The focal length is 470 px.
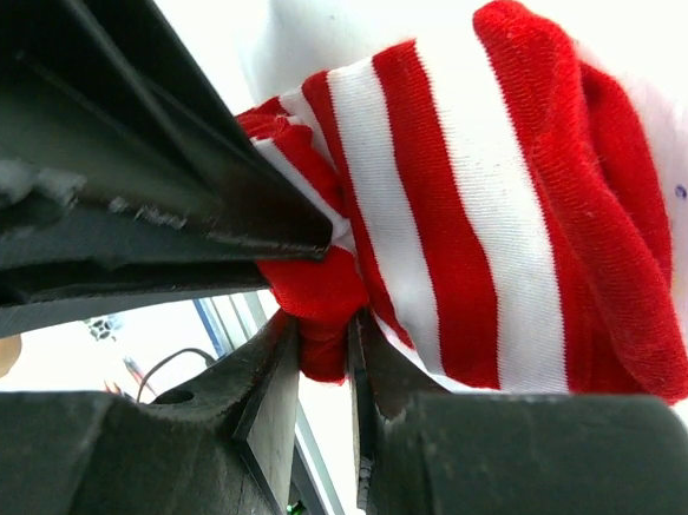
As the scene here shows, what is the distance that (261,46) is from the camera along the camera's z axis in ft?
0.444

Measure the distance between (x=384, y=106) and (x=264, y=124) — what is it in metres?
0.038

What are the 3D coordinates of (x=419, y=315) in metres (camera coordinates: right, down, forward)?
(0.019, 0.014, 0.116)

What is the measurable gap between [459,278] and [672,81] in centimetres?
5.3

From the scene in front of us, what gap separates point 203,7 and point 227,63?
1.8 centimetres

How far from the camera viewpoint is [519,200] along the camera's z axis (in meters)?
0.089

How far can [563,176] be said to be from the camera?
7.8 centimetres

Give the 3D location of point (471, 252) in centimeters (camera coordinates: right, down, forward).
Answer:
(2.8, -0.1, 10.1)

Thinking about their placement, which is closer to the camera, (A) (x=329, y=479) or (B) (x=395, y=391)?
(B) (x=395, y=391)

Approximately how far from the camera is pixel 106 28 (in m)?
0.094

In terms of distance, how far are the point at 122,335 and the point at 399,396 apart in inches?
25.60

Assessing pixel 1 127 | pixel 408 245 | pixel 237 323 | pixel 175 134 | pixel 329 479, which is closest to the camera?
pixel 1 127

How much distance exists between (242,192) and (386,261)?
39 mm

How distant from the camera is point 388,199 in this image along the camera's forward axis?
0.361ft

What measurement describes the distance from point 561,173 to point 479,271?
0.030 meters

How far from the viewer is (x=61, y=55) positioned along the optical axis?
0.080 m

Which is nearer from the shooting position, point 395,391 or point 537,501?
point 537,501

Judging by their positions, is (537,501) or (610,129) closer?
(537,501)

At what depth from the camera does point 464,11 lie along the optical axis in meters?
0.088

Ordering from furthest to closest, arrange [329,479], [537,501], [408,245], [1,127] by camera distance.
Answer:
[329,479] > [408,245] > [1,127] > [537,501]

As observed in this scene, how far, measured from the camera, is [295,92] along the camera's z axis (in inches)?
4.74

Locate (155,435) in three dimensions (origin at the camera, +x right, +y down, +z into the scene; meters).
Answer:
(-0.018, 0.017, 0.044)

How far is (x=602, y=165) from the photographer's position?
0.260 ft
